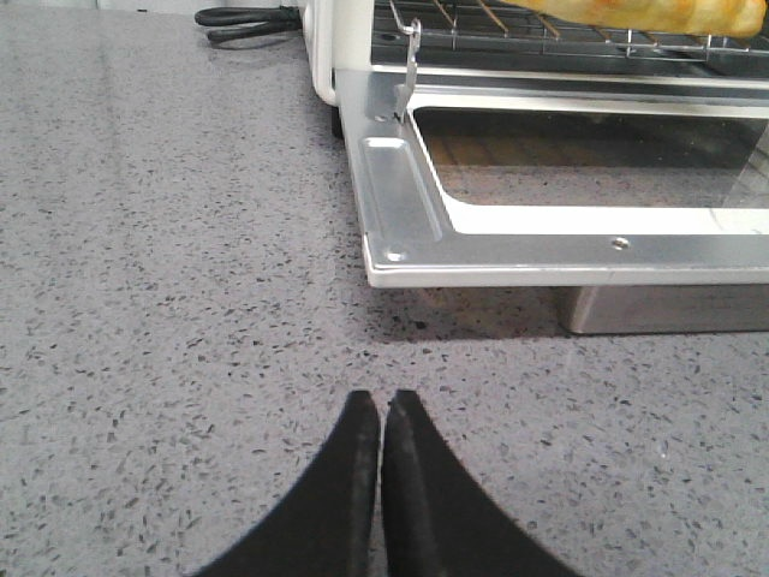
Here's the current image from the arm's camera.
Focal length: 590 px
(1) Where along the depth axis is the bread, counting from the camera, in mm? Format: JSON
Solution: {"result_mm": 256}
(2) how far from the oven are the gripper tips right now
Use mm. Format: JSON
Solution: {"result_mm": 257}
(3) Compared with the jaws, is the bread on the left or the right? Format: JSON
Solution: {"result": "right"}
